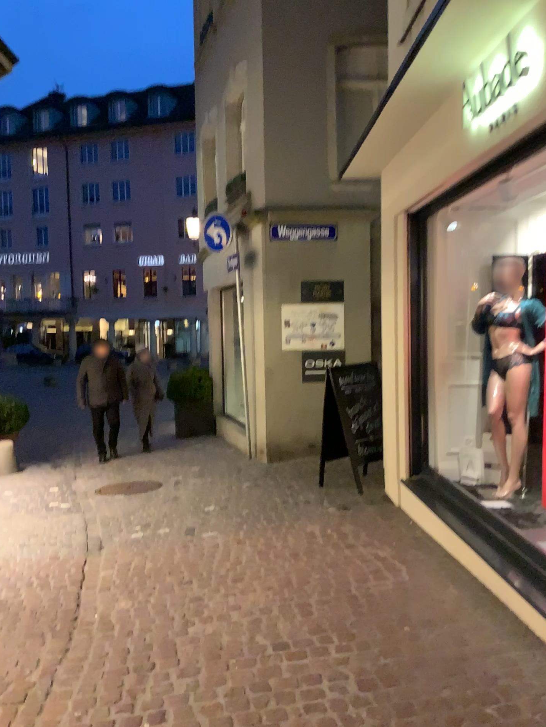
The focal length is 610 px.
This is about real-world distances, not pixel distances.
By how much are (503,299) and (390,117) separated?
61.0 inches

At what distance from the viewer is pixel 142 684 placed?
2622 mm

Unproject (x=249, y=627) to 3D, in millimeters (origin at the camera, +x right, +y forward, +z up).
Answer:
(-119, 3108, -1335)

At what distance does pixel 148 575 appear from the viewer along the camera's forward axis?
3951mm

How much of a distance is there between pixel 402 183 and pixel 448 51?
5.47 feet

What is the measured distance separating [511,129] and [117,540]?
3.87m

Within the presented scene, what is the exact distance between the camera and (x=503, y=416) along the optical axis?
4.54 meters

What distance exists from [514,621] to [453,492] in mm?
1448

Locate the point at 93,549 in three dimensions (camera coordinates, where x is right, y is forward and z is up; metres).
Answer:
(-1.33, 4.54, -1.38)

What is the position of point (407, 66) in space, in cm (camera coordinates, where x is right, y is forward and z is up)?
(73, 328, 161)

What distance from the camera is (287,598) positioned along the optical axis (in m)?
3.45

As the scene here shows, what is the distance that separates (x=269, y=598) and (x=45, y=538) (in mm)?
2265

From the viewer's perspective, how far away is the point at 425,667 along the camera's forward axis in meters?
2.62

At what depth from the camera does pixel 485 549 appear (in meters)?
3.60

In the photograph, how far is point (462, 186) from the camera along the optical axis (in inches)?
152

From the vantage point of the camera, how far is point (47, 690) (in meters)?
2.61

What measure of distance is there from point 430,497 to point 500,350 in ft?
3.97

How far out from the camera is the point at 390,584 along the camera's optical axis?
3.56m
